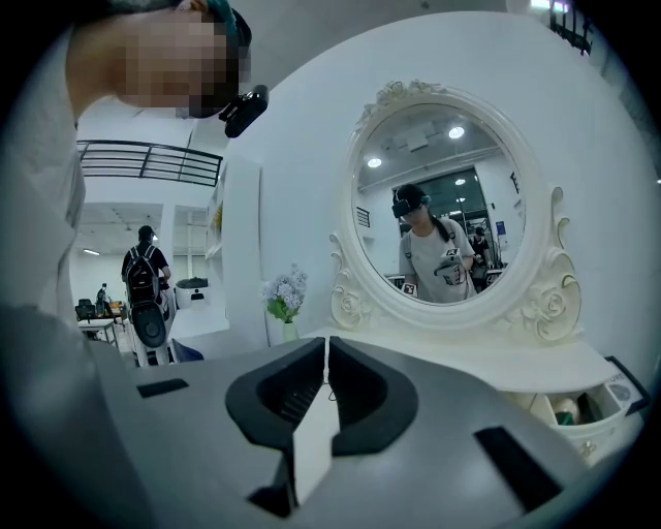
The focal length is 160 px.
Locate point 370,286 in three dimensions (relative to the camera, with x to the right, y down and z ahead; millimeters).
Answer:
(106, 68, 416)

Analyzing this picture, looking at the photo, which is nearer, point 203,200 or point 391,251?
point 391,251

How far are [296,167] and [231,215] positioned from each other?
514 millimetres

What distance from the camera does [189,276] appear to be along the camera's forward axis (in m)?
3.236

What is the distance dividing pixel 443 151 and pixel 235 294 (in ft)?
3.736

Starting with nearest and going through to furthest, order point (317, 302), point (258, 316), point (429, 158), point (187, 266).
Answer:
point (429, 158)
point (317, 302)
point (258, 316)
point (187, 266)

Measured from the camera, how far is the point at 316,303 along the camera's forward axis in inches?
24.34

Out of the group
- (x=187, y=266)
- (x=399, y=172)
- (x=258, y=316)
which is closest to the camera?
(x=399, y=172)

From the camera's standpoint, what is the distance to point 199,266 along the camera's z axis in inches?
134.60

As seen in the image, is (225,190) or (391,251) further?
(225,190)

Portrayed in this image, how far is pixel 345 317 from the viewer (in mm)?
481

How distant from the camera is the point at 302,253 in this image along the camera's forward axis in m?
0.672

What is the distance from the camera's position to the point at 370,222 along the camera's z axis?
473mm

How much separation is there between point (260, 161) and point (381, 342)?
1366 millimetres

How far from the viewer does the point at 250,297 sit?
0.909m

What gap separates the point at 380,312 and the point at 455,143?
505 millimetres

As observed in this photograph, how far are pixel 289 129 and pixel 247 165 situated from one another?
16.25 inches

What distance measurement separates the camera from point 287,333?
0.499 meters

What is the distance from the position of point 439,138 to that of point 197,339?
1325 mm

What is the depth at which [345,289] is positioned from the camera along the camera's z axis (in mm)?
486

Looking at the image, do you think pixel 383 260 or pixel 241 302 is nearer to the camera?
pixel 383 260

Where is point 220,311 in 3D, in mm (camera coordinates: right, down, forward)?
(-1007, 451, 1210)

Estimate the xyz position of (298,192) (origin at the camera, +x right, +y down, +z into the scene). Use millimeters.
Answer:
(-152, -323, 687)
